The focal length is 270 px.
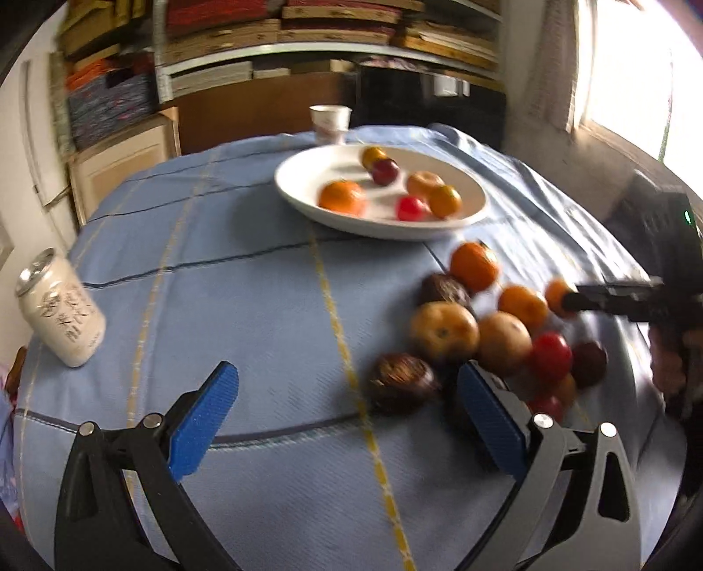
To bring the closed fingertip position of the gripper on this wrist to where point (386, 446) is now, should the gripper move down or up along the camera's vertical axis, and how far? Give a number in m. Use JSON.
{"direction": "down", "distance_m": 0.053}

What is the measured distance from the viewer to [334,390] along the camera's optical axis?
0.156 meters

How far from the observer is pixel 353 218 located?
0.218 meters

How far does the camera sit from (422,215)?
10.12 inches

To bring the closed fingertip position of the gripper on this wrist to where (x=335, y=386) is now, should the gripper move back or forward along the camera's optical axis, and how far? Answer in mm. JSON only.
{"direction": "forward", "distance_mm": 28}

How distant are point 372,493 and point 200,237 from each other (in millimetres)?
281

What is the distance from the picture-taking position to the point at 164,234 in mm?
266

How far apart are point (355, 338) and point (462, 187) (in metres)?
0.267

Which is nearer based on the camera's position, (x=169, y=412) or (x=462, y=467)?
(x=169, y=412)

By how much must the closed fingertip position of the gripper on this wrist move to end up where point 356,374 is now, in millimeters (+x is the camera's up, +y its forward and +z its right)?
(-18, 34, 6)

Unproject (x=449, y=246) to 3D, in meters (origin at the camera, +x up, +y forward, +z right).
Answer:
(0.045, 0.261, 0.104)

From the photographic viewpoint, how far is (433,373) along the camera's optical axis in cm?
14.8

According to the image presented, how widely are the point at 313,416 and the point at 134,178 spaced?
0.610m

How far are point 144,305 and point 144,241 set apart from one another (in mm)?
116

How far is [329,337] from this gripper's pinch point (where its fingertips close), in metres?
0.054

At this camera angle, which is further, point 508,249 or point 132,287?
point 508,249

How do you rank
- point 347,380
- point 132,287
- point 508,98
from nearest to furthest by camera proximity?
1. point 347,380
2. point 132,287
3. point 508,98

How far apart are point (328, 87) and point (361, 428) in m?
1.366

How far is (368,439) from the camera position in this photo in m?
0.135

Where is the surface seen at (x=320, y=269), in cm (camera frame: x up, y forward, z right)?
(1.7, 22.9, -2.3)

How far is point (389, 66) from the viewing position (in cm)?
101.3

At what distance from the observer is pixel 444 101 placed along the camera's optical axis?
1108 mm

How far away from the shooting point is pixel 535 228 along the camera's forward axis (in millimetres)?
309

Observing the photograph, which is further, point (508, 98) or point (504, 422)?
point (508, 98)

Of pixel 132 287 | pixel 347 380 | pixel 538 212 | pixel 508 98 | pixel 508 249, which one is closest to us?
pixel 347 380

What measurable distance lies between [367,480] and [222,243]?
24.3 cm

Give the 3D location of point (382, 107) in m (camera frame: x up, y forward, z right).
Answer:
(0.873, 1.079, 0.169)
